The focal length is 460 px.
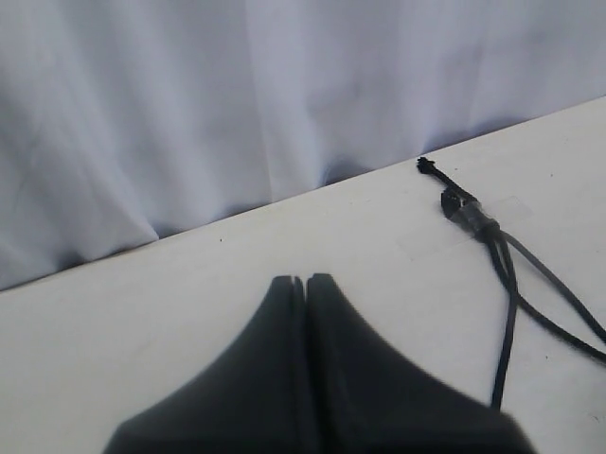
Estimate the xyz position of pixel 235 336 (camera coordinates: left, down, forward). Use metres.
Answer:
(0.062, 0.121, 0.430)

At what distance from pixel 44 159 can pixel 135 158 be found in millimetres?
79

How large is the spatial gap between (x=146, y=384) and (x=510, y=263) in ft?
1.151

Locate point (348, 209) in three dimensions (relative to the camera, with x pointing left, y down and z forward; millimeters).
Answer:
(-53, 5, 526)

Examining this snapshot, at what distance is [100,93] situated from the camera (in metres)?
0.395

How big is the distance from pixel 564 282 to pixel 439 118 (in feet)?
0.740

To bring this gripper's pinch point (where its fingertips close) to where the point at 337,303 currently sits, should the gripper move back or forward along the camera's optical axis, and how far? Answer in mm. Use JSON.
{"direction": "back", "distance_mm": 21}

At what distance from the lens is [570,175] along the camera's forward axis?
52.5cm

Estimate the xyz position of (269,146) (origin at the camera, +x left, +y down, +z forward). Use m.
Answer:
(0.035, -0.063, 0.493)

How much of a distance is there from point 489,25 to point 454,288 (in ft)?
0.890

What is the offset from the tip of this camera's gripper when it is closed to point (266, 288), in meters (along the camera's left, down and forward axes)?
(0.037, 0.050, 0.344)

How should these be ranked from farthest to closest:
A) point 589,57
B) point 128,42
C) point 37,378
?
point 589,57
point 37,378
point 128,42

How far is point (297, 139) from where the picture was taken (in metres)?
0.500

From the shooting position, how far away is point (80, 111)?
15.12 inches

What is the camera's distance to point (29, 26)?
323 millimetres

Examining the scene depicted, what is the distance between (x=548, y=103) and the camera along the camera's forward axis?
59.8 centimetres

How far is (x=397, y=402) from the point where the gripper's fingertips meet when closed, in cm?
6.0

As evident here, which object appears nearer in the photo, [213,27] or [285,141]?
[213,27]

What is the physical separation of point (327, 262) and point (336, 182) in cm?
12.7

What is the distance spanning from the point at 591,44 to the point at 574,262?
276mm

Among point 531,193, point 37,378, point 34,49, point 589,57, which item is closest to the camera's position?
point 34,49

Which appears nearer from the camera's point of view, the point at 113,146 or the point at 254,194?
the point at 113,146

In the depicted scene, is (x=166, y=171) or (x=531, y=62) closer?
(x=166, y=171)

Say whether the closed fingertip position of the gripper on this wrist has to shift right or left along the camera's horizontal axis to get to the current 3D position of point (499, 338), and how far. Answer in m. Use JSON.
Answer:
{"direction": "right", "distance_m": 0.166}

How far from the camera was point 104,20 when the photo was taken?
1.175ft

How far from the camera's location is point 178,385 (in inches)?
15.87

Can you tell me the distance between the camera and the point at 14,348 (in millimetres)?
445
